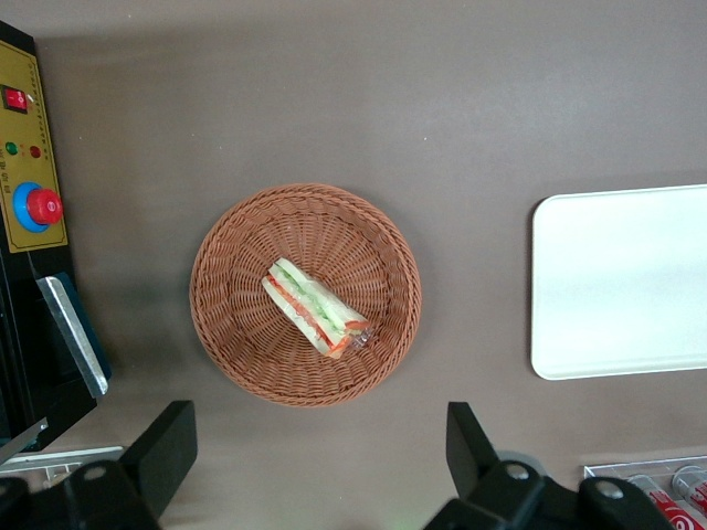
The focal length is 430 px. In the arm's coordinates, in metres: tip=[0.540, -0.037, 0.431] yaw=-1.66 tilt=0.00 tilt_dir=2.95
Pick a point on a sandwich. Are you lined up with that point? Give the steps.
Sandwich: at (315, 307)
Spot straight below the gripper: (345, 257)
Offset right in the picture ≈ -0.036 m
Offset up in the picture ≈ -0.049 m
Picture right, in the arm's axes = (cos(yaw), sin(yaw)) = (cos(-1.66), sin(-1.66)) = (-0.089, -0.996)
Picture up, in the arm's axes = (-sin(yaw), cos(yaw)) = (0.996, -0.089)
Move = offset right × picture right + offset up × picture up = -0.036 × (-0.089, -0.996) + (-0.049) × (0.996, -0.089) = (-0.046, 0.040) m
New position = tip + move = (0.540, -0.037) + (-0.046, 0.040) = (0.494, 0.003) m
Distance to move = √((-0.046)² + 0.040²) = 0.061 m
Lined up (within 0.02 m)? 0.061 ≥ 0.02, so no
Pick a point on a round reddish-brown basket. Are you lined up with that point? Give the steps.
Round reddish-brown basket: at (221, 331)
Spot straight below the gripper: (345, 257)
Offset right in the picture ≈ -0.168 m
Offset up in the picture ≈ -0.097 m
Picture right, in the arm's axes = (cos(yaw), sin(yaw)) = (cos(-1.66), sin(-1.66)) = (-0.089, -0.996)
Picture up, in the arm's axes = (-sin(yaw), cos(yaw)) = (0.996, -0.089)
Move = offset right × picture right + offset up × picture up = -0.168 × (-0.089, -0.996) + (-0.097) × (0.996, -0.089) = (-0.082, 0.176) m
New position = tip + move = (0.540, -0.037) + (-0.082, 0.176) = (0.458, 0.139) m
Distance to move = √((-0.082)² + 0.176²) = 0.194 m
Lined up (within 0.02 m)? 0.194 ≥ 0.02, so no
